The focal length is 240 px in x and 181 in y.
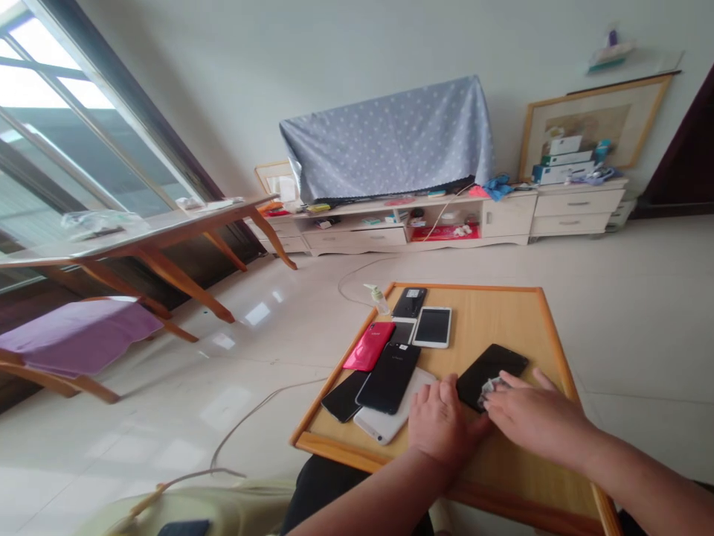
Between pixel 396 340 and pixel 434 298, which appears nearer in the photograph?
pixel 396 340

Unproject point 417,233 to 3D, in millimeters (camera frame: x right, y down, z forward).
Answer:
(549, -400, 2053)

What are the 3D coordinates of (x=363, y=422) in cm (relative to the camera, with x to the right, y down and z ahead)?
(1.4, 33.9, 38.4)

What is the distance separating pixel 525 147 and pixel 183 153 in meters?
2.67

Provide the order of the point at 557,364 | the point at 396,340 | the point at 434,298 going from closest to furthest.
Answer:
the point at 557,364
the point at 396,340
the point at 434,298

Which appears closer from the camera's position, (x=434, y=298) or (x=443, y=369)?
(x=443, y=369)

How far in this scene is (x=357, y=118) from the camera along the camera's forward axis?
1.58 m

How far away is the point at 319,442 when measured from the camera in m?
0.39

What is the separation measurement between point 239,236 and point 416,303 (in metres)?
2.61

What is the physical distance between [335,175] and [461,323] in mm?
1788

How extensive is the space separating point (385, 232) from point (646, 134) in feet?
5.85

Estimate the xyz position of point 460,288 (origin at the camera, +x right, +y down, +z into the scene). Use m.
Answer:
(0.305, 0.079, 0.650)

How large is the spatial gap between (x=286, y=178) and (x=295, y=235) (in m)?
3.15

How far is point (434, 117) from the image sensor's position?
4.675ft

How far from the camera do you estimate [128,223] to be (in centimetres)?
189.3

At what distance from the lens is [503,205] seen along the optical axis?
1.48 metres

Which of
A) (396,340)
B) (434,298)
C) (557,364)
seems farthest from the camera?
(434,298)

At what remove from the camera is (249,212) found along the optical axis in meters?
1.91

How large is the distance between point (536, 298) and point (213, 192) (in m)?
2.81

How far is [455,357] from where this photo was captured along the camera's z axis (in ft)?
1.45

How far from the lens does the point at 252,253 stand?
9.583ft

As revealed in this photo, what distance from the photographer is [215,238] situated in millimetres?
2384
